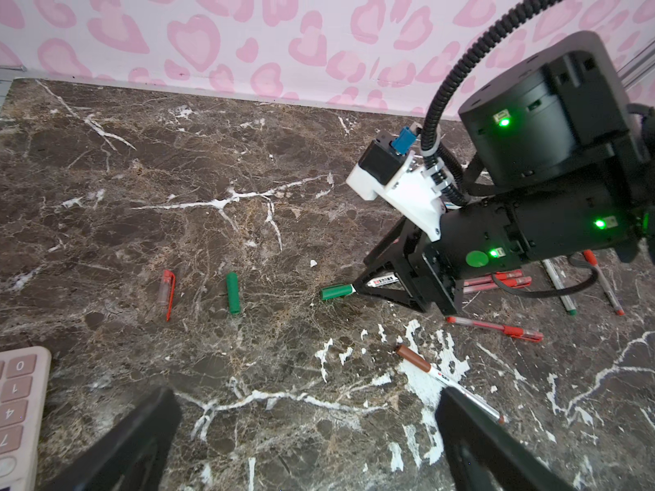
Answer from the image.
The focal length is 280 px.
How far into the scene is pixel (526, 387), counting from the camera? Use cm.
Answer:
roughly 37.9 cm
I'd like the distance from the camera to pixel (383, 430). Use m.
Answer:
roughly 0.297 m
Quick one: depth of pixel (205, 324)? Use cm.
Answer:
roughly 28.3 cm
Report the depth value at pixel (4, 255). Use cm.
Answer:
roughly 24.7 cm
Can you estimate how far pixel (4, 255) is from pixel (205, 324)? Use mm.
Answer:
roughly 207 mm
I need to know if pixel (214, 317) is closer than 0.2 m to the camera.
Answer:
no
